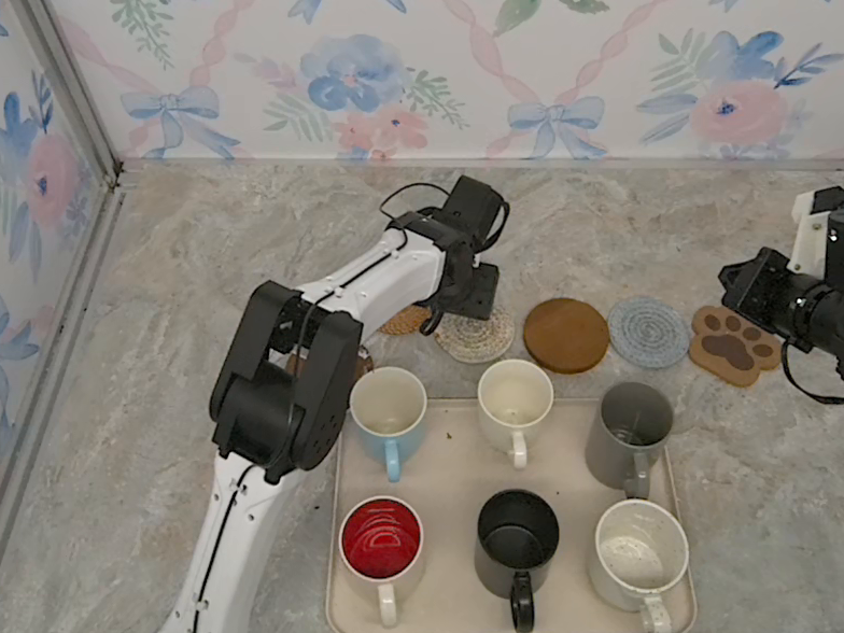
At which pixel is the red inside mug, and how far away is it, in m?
(381, 536), 0.849 m
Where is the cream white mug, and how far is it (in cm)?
(514, 394), 92.8 cm
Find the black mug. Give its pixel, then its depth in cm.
(515, 543), 86.0 cm
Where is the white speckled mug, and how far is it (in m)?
(639, 550), 0.852 m
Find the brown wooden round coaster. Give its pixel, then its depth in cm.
(565, 335), 104.2 cm
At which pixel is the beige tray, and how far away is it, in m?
(446, 604), 0.833 m
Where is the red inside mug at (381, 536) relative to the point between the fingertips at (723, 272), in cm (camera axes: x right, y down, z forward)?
-35.8, 27.9, 0.9
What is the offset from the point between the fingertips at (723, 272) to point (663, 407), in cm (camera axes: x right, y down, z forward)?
-5.9, 14.4, 1.5
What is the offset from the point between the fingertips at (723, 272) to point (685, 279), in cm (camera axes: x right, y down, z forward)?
3.7, 1.7, 26.2
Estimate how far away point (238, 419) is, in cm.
62.0
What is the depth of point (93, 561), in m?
0.862
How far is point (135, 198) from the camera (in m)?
1.200
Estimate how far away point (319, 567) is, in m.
0.852
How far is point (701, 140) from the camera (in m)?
1.244
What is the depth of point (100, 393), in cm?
98.8
